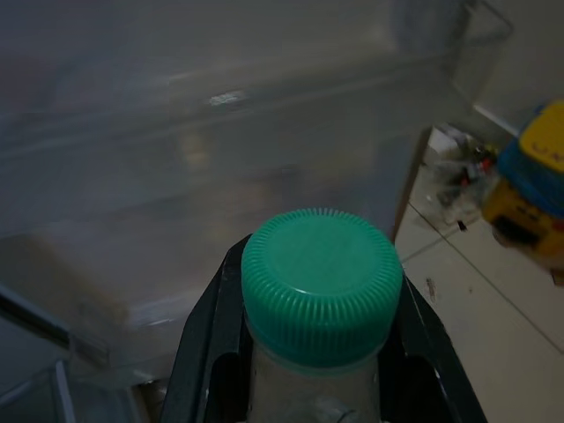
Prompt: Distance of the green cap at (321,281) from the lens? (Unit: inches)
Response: Its depth is about 2.4 inches.

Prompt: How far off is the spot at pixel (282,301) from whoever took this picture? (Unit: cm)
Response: Close to 6.0 centimeters.

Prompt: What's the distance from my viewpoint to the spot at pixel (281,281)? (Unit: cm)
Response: I'd estimate 6.2 centimeters.

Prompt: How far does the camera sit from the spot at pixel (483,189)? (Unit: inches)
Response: That's 42.0 inches.

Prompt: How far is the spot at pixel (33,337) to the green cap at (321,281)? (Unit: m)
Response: It's about 0.563 meters.

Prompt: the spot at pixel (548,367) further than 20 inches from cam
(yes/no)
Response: yes

